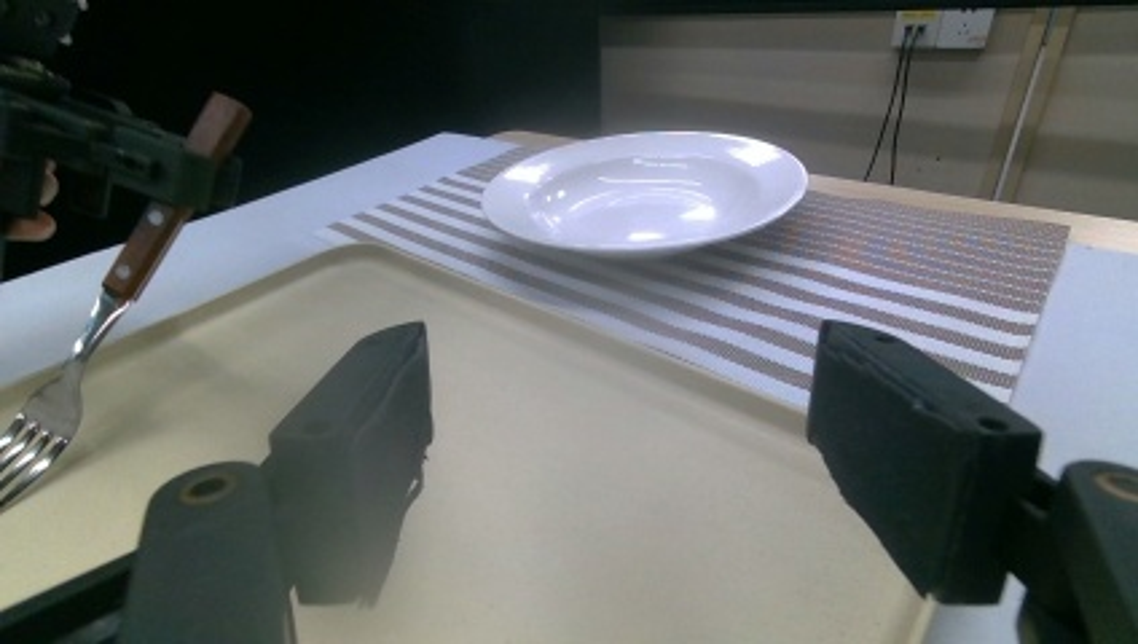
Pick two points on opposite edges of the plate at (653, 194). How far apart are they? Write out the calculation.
Actual size ~ 20.1 cm
Edge pixels: (483, 206), (807, 181)
Apparent size = sqrt((807 - 483)**2 + (206 - 181)**2) = 325 px
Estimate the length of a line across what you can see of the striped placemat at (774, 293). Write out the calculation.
Actual size ~ 46.0 cm
Edge pixels: (323, 229), (1033, 331)
Apparent size = sqrt((1033 - 323)**2 + (331 - 229)**2) = 717 px
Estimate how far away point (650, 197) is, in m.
0.431
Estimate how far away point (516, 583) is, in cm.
18.4
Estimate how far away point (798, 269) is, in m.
0.338
